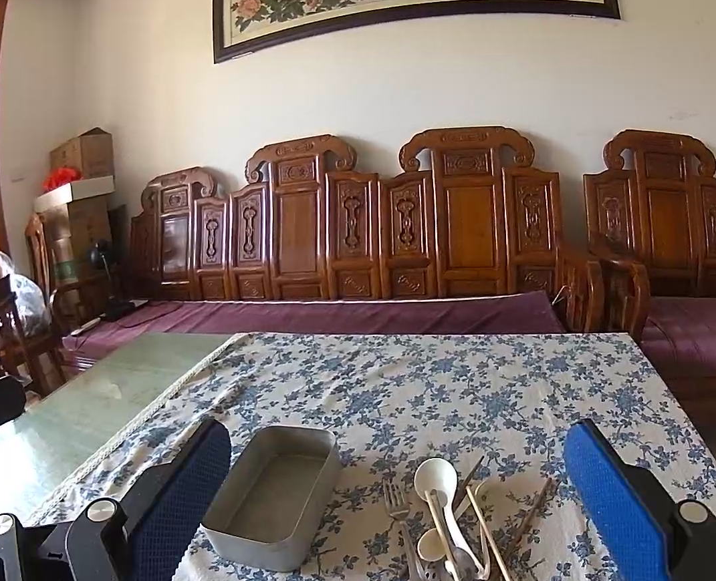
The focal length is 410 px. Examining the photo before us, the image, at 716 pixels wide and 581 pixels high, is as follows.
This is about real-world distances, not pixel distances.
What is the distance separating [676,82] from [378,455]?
1768mm

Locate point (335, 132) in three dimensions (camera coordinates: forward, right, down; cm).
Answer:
(166.0, -10.6, -67.0)

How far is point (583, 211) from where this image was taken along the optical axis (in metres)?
1.429

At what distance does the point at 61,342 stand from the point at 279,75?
1.587 metres

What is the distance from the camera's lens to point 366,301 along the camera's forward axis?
1635mm

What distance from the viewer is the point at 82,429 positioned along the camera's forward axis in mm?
666

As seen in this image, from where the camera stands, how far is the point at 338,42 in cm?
154.1

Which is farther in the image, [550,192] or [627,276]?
[550,192]

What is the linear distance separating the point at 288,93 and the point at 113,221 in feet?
4.159

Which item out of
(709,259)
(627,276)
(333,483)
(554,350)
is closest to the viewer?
(333,483)

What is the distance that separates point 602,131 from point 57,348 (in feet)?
8.385

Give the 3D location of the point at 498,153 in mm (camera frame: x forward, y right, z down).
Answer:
(1445, 524, -530)

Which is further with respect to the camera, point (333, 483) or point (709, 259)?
point (709, 259)

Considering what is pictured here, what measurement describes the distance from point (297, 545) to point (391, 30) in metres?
1.750

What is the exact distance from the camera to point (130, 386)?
836mm

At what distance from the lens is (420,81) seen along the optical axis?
4.910ft

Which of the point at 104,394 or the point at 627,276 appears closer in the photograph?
the point at 104,394

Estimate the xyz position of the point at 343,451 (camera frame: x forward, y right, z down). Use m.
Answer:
(0.575, -0.024, 0.236)

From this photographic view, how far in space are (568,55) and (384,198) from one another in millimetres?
968

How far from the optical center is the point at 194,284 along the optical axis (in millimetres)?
1917

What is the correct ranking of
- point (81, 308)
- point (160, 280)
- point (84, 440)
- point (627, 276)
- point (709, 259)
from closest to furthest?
1. point (84, 440)
2. point (627, 276)
3. point (709, 259)
4. point (81, 308)
5. point (160, 280)

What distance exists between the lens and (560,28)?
4.110ft

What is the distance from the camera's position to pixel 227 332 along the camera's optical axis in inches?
56.40
